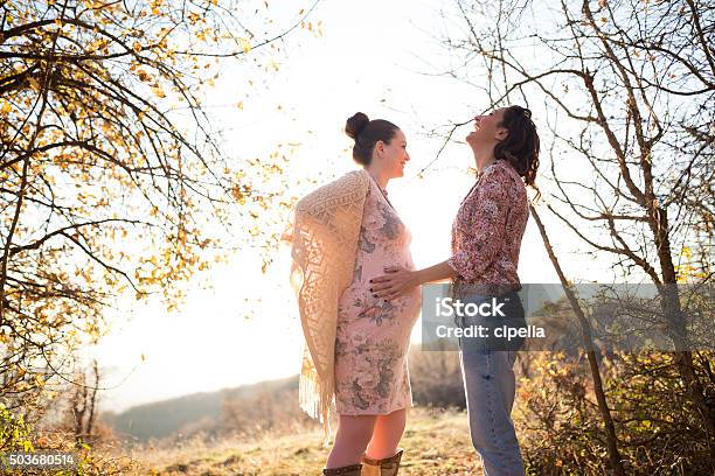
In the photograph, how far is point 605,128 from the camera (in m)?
3.37

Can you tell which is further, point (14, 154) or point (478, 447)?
point (14, 154)

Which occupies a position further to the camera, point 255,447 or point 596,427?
point 255,447

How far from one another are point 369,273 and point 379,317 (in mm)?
199

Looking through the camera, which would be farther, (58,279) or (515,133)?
(58,279)

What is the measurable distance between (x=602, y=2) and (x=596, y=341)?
1.88 m

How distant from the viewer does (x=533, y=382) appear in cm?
499

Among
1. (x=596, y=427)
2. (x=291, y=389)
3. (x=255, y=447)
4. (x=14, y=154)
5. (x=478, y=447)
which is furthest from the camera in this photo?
(x=291, y=389)

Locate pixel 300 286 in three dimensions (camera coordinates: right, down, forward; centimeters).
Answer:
(-25, 22, 281)

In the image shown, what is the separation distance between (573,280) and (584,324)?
0.28 metres

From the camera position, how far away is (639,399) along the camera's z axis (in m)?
3.48

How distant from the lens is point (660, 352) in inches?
139

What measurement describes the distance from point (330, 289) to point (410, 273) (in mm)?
364

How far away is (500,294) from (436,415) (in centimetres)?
689

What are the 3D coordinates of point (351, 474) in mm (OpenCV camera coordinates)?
(-27, 981, 2602)

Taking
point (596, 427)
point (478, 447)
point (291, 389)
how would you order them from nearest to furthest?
1. point (478, 447)
2. point (596, 427)
3. point (291, 389)

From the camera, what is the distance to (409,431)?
7.26 meters

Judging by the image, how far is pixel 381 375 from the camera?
8.80ft

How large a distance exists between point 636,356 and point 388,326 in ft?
5.90

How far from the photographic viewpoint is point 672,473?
3273 mm

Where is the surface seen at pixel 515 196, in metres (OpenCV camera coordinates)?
(0.61, -0.16, 2.42)

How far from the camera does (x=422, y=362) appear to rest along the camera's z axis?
48.7 feet

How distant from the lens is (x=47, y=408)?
13.7 ft
